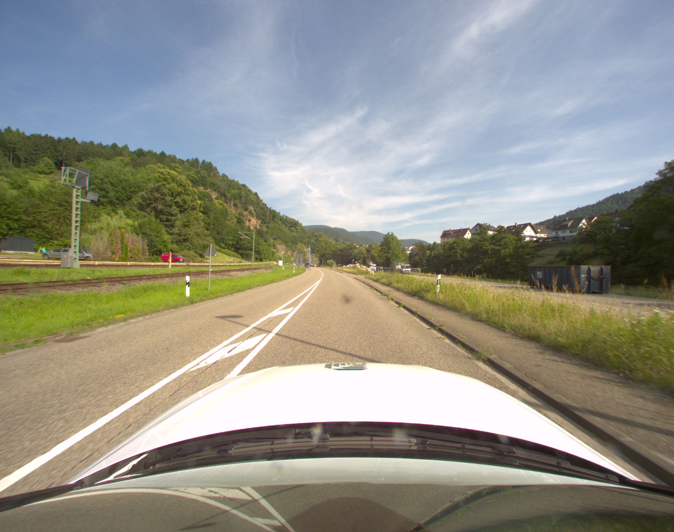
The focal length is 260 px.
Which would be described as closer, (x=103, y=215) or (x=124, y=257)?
(x=124, y=257)

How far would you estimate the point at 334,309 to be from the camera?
9441 millimetres

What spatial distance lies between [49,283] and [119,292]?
2931 mm

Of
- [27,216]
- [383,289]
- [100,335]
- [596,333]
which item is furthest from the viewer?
[27,216]

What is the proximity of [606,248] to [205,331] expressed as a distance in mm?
89357

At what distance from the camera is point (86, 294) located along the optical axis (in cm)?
995

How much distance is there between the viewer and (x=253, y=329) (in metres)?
6.42

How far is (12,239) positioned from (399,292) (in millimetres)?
51991

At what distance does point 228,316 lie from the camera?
319 inches

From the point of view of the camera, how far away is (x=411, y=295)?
1275cm

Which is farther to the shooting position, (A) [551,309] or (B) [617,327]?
(A) [551,309]

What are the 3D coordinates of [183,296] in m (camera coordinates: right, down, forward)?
(-6.75, 1.31, 11.45)

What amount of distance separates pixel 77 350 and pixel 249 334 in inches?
120

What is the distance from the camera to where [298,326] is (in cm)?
677

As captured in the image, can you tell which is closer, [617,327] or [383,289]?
[617,327]

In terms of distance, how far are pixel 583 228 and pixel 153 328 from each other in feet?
300

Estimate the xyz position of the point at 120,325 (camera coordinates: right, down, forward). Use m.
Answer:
(-5.84, 1.59, 7.06)

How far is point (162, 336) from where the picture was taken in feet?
19.5

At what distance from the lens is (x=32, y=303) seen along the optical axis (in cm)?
807

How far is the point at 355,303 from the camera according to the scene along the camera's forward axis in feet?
35.9

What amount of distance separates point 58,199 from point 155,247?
19.8m

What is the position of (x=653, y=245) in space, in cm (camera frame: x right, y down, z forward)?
(6909, -449, 5446)

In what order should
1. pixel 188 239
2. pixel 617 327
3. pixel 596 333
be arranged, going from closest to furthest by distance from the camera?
1. pixel 617 327
2. pixel 596 333
3. pixel 188 239
